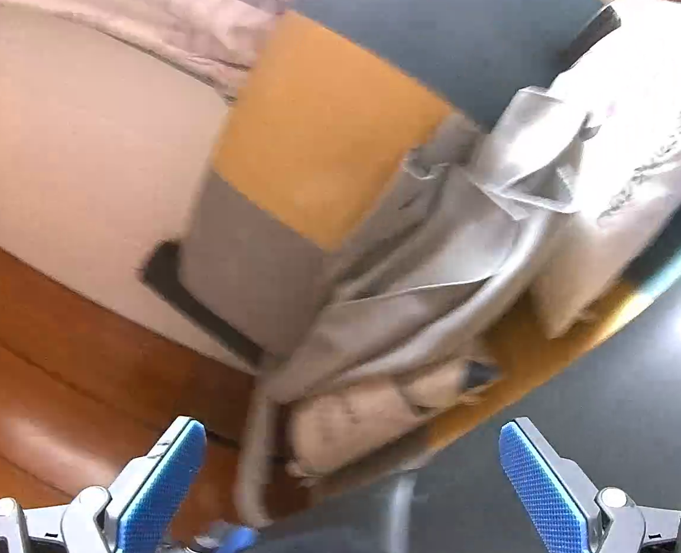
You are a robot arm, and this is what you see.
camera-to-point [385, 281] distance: 57.0 centimetres
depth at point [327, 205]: 69.8 centimetres
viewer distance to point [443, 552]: 17.9 centimetres
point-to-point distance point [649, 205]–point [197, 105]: 92.3 centimetres
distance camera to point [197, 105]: 79.3 centimetres
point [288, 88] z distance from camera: 60.4 centimetres
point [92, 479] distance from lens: 82.0 centimetres
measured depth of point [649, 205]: 27.1 centimetres
